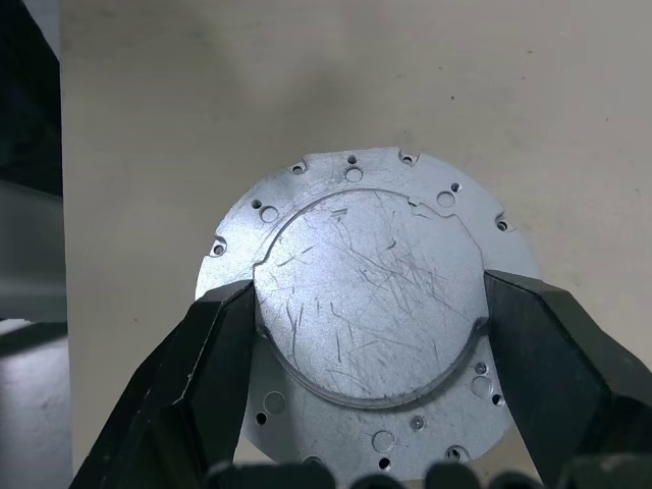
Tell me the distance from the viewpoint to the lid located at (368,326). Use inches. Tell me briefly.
The lid located at (368,326) sits 3.7 inches from the camera.
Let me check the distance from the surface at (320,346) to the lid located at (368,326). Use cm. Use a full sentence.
A straight line from the surface at (320,346) to the lid located at (368,326) would be 1.2 centimetres long.
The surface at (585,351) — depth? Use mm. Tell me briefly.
The depth of the surface at (585,351) is 63 millimetres.
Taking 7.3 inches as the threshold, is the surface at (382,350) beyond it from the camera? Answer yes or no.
No.
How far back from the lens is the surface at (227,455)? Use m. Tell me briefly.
The surface at (227,455) is at a depth of 0.072 metres.
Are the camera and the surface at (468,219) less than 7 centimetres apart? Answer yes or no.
No.
